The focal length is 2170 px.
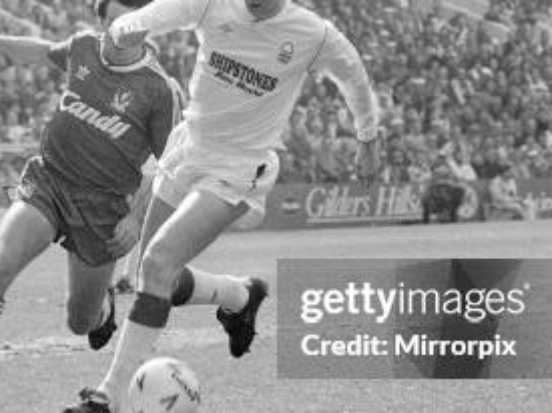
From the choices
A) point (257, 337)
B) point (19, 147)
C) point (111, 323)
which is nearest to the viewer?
point (111, 323)

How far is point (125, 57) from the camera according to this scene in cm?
1019

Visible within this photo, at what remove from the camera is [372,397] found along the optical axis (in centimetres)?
1104

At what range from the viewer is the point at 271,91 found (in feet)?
32.1

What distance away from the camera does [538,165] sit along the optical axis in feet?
138

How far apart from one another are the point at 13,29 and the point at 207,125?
29648 mm

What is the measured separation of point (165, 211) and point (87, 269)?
32.7 inches

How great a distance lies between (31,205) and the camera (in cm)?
1009

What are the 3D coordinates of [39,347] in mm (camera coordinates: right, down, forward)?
(-1551, 928, 14185)

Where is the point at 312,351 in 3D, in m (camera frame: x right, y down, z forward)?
(0.23, 0.91, 13.68)

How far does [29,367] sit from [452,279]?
28.0ft

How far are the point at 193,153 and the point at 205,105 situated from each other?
0.24m

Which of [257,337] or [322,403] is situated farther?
[257,337]

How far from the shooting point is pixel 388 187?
3975 cm

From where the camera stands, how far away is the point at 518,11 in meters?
47.8

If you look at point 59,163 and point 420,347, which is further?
point 420,347

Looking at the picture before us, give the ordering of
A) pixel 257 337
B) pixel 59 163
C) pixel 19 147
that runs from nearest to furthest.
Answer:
pixel 59 163
pixel 257 337
pixel 19 147

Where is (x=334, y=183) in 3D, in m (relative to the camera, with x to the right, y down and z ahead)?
(1.04, -0.41, 38.91)

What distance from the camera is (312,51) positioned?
9756 millimetres

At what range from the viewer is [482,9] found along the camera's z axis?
159 ft

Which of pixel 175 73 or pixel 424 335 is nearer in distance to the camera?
pixel 424 335

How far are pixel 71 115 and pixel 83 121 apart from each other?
0.08 metres

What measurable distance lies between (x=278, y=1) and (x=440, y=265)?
14.5m
